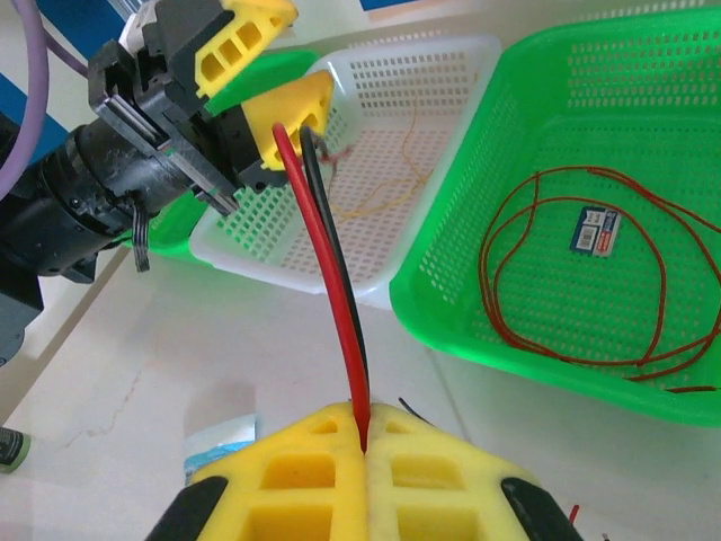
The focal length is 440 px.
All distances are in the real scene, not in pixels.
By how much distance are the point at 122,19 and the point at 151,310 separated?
0.489 metres

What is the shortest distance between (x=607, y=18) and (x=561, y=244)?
228mm

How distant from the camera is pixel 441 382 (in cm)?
39.9

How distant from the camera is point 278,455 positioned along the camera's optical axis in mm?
71

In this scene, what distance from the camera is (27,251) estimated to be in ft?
0.783

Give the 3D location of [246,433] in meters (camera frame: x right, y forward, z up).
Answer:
(-0.111, 0.437, -0.161)

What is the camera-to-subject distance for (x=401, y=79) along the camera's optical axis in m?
0.572

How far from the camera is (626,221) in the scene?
0.408 meters

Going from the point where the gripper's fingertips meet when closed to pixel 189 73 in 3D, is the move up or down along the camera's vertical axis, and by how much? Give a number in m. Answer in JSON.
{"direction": "up", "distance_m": 0.122}

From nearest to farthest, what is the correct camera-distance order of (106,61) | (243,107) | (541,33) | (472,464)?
(472,464) < (106,61) < (243,107) < (541,33)

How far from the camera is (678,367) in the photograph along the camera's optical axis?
1.069ft

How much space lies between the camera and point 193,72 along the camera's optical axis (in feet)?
0.649

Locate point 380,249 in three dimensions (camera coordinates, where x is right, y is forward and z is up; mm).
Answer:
(25, 506, 24)

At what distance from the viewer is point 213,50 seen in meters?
0.196

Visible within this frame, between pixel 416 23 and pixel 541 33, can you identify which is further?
pixel 416 23

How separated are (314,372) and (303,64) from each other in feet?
1.524

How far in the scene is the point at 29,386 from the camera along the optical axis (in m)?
0.682

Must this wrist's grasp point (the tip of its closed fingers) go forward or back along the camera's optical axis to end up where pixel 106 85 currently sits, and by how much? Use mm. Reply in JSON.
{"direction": "forward", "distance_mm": 101}

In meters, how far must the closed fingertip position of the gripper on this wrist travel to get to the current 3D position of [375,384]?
0.338

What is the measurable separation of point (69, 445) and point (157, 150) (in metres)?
0.496

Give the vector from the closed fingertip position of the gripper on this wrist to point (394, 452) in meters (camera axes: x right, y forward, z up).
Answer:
(0.005, -0.022, 0.004)

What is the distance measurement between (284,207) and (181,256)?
0.461 feet

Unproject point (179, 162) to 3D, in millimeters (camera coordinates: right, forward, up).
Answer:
(-91, 226, 55)

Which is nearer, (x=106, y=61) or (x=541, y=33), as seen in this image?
(x=106, y=61)

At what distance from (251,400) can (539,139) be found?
43.4 cm

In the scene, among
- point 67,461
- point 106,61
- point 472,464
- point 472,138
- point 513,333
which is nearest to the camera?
point 472,464

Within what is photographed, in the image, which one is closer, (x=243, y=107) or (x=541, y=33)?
(x=243, y=107)
